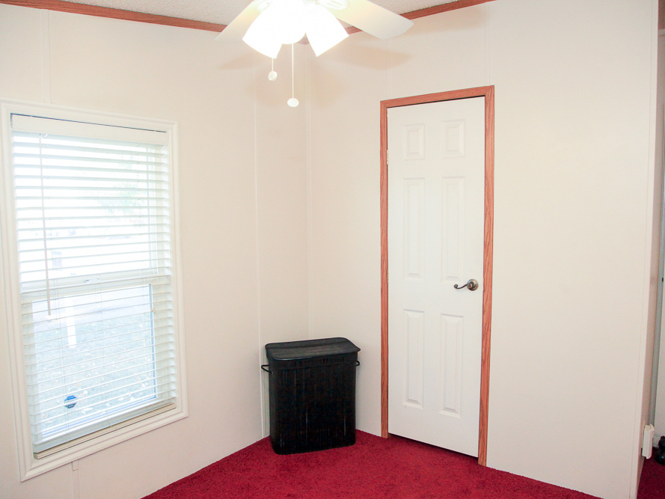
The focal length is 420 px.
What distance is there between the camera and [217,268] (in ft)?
7.94

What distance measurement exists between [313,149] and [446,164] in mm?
926

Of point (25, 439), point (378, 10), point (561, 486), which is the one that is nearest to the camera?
point (378, 10)

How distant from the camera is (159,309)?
224 centimetres

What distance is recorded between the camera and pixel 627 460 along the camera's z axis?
6.41 feet

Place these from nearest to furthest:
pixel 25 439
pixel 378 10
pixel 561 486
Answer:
pixel 378 10 → pixel 25 439 → pixel 561 486

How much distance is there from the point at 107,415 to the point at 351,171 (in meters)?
1.88

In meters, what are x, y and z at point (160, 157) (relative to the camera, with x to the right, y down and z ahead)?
(-0.89, -0.48, 2.22)

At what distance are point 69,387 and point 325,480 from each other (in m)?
1.35

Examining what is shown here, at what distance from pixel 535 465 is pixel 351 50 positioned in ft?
8.54

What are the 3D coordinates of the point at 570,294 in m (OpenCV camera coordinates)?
(1.19, 0.22, 2.06)

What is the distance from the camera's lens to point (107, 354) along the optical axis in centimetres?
206

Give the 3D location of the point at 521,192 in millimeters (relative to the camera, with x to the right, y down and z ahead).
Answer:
(981, -296, 2153)

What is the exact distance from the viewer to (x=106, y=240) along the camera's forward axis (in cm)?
205

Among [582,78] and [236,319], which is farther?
[236,319]

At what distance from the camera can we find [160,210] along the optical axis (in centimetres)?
223

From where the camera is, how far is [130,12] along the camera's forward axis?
2040 millimetres

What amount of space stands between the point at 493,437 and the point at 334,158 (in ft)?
6.26

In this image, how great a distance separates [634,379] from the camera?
192 centimetres

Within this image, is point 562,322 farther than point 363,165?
No

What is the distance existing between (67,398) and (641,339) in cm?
263

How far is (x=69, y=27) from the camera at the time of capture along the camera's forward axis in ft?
6.17

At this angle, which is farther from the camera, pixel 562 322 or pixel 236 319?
pixel 236 319
